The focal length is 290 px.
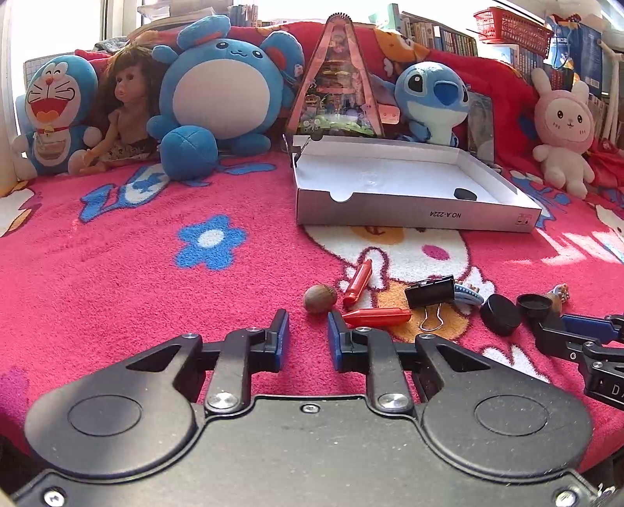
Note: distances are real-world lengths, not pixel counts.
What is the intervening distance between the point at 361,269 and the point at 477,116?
1.724 feet

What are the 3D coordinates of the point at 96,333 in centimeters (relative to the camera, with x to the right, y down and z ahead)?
(-14.2, 5.8, 14.9)

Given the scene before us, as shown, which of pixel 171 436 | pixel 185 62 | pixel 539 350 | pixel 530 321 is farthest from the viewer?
pixel 185 62

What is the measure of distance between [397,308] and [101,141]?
1.808ft

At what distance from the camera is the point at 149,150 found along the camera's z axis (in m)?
0.422

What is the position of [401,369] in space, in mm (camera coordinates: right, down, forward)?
(25, 35, 73)

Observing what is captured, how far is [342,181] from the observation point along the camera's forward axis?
1.168 feet

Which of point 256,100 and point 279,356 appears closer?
point 279,356

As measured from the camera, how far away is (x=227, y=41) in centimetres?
36.5

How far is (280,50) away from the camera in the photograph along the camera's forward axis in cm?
40.0

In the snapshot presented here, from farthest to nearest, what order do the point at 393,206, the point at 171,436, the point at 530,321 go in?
the point at 393,206
the point at 530,321
the point at 171,436

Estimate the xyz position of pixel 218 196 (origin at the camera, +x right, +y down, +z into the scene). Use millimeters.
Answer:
(-101, -54, 307)

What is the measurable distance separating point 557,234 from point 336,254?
321mm

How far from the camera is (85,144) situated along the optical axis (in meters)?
0.403

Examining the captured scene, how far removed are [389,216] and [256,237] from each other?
4.89 inches

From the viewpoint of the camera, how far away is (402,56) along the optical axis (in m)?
0.465

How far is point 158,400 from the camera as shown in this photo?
0.054 metres

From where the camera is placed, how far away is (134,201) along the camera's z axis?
11.70 inches

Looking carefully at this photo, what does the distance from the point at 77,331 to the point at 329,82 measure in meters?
0.473

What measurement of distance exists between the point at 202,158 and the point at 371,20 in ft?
2.006

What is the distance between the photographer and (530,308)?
170 mm

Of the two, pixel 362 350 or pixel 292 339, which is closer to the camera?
pixel 362 350

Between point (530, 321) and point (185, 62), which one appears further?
point (185, 62)
